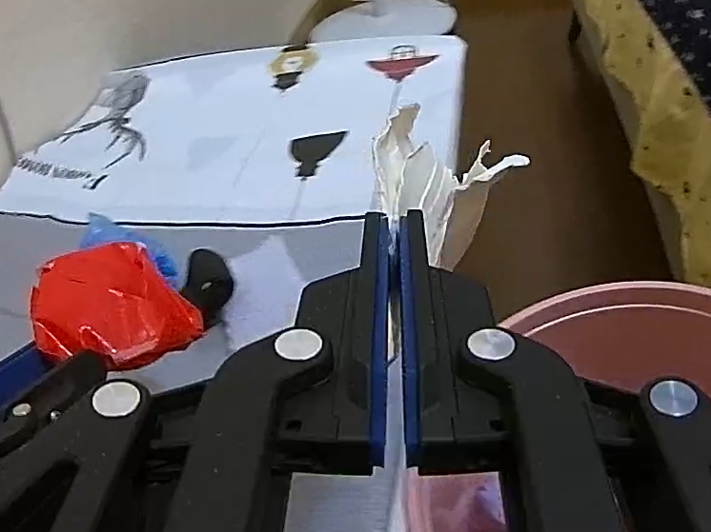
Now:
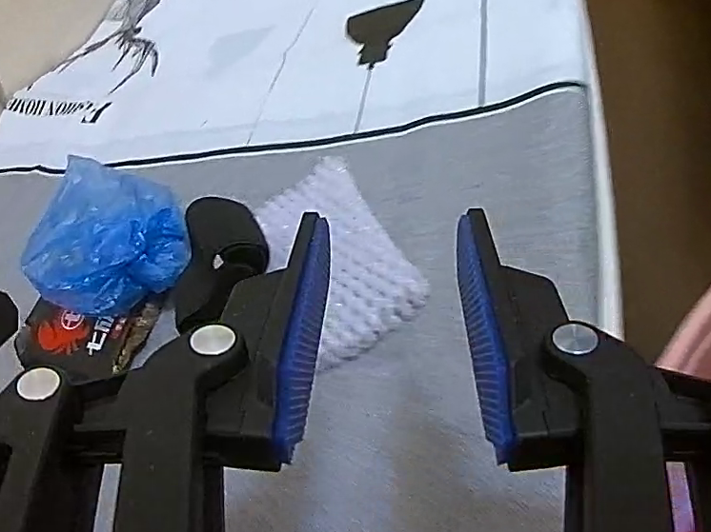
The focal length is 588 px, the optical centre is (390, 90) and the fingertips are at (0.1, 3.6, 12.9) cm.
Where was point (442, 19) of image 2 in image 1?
[358, 151]
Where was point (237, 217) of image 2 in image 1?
[218, 262]
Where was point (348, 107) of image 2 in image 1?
[287, 204]
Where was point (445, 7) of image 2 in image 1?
[361, 142]
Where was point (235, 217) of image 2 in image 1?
[217, 262]
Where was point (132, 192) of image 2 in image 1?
[138, 243]
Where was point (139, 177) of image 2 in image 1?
[140, 234]
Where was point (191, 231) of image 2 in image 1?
[188, 268]
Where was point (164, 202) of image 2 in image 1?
[160, 252]
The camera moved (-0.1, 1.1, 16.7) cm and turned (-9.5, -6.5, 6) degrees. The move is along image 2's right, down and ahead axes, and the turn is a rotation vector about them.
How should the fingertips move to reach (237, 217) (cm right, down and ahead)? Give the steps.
Same point in image 1: (218, 262)
Lens distortion: too large to triangulate
Depth by eye: about 21.5 cm
Right of the camera: about -5.8 cm
Down from the camera: about 4.8 cm
From the fingertips = (right, down, depth) - fingertips = (-5.8, 4.8, 21.5) - (0.1, 3.6, 12.9) = (-5.9, 1.2, 8.6) cm
Would the fingertips close on that exact spot? no
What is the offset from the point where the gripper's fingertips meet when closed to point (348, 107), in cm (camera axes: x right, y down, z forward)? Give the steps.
Same point in image 1: (287, 204)
Lens distortion: too large to triangulate
Depth by eye: about 32.3 cm
Right of the camera = (x - centre x) * depth / focal length = (348 - 390) * 32.3 / 588 = -2.3 cm
Down from the camera = (y - centre y) * depth / focal length = (107 - 90) * 32.3 / 588 = 0.9 cm
From the fingertips = (right, down, depth) - fingertips = (-2.3, 0.9, 32.3) - (0.1, 3.6, 12.9) = (-2.4, -2.7, 19.4) cm
Would the fingertips close on that exact spot? no
